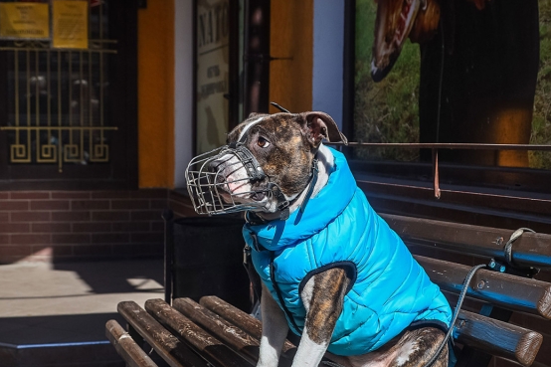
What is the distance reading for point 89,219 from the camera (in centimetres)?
798

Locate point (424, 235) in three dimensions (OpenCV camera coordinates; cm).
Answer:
(54, 19, 296)

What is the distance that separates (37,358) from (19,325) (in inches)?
21.5

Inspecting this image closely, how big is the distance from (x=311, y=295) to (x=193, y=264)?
2360 mm

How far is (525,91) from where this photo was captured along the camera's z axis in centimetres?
366

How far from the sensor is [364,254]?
2.38m

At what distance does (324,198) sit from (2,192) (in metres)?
6.05

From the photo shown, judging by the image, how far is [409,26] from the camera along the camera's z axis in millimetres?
4640

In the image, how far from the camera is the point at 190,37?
8.05 m

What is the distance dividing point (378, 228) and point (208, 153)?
561mm

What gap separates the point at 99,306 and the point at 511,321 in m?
3.27

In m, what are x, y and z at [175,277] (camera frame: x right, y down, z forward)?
(-0.56, 0.53, 4.63)

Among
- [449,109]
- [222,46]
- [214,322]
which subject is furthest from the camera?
[222,46]

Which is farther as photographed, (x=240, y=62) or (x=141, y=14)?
(x=141, y=14)

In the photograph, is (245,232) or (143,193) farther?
(143,193)

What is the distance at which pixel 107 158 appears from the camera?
8.06 meters

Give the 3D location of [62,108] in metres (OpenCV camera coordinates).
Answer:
(-2.02, -0.71, 7.94)

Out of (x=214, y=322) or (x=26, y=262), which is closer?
(x=214, y=322)

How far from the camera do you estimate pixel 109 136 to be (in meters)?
8.07

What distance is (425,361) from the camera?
2.39 m

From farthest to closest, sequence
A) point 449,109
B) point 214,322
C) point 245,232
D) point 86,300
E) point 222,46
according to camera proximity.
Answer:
point 222,46, point 86,300, point 449,109, point 214,322, point 245,232

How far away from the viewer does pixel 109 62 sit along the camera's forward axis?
8.04m

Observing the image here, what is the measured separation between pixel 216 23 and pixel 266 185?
530 cm
